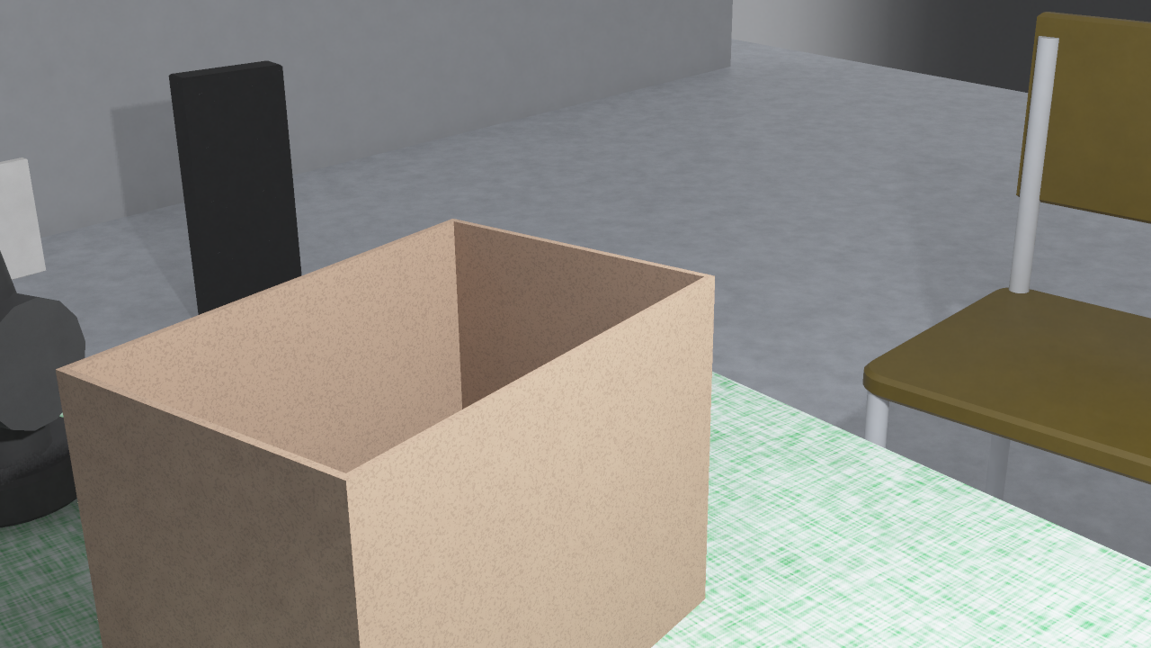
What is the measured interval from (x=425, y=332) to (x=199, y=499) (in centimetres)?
28.1

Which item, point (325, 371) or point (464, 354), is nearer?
point (325, 371)

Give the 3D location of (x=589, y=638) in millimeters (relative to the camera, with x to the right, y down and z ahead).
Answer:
(8, 175, 742)

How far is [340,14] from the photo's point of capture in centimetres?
423.3

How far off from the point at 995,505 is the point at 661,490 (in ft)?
1.041

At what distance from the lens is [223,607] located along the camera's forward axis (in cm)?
63.3

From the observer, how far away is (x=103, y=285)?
331.2 centimetres

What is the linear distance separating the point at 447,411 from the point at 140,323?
7.697 ft

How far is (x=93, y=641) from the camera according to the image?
2.687ft

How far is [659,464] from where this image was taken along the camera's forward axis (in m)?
0.766

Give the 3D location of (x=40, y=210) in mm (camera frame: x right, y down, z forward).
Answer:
(-1469, -312, 3654)

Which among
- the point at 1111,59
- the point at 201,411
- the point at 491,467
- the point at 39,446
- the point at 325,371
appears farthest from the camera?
the point at 1111,59

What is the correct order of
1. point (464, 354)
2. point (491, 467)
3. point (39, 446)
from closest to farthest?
point (491, 467) → point (464, 354) → point (39, 446)

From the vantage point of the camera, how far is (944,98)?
5195 millimetres

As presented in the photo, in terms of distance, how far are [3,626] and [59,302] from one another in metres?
0.235

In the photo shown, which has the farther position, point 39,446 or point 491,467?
point 39,446

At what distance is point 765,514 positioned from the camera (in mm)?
954

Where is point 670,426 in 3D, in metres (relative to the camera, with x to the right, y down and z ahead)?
(0.055, 0.059, 0.767)

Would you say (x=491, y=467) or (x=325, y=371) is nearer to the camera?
(x=491, y=467)

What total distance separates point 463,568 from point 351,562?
0.079 metres

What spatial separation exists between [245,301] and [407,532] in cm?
21.7

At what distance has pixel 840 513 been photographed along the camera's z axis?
0.954 m

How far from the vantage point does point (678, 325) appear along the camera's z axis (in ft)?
2.460
